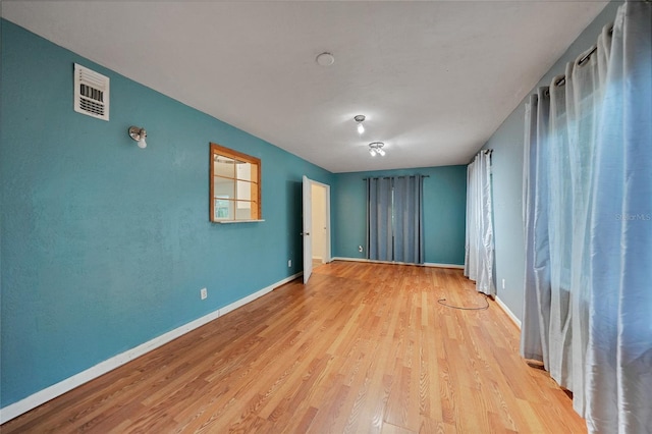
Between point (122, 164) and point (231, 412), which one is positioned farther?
point (122, 164)

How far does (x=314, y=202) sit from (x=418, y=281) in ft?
11.8

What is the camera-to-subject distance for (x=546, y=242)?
5.56 ft

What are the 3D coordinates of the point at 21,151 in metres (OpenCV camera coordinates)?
(-1.85, -0.40, 1.42)

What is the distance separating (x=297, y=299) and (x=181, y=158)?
2307 millimetres

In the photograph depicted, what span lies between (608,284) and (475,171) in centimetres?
327

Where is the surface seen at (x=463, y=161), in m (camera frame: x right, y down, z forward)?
(2.90, -1.17, 4.92)

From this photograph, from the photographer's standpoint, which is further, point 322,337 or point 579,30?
point 322,337

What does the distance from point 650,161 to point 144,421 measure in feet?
9.30

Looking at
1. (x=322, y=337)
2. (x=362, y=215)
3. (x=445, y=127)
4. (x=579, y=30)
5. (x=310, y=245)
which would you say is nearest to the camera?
(x=579, y=30)

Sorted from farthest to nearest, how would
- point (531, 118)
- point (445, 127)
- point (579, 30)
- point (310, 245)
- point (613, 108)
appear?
point (310, 245), point (445, 127), point (531, 118), point (579, 30), point (613, 108)

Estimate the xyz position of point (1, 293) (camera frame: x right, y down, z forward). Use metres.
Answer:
(-1.88, 0.44, 1.35)

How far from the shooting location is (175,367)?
6.12 ft

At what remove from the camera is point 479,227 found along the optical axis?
370 centimetres

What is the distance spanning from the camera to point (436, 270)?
5090 mm

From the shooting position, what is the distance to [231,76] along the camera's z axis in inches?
74.2

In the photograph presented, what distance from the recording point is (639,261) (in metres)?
0.97

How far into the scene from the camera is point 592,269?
3.69 feet

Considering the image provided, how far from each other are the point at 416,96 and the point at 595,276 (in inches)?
72.3

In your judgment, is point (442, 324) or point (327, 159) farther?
point (327, 159)

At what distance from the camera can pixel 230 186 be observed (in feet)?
17.6

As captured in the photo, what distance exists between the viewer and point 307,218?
14.1ft

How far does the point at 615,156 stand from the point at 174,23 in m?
2.37
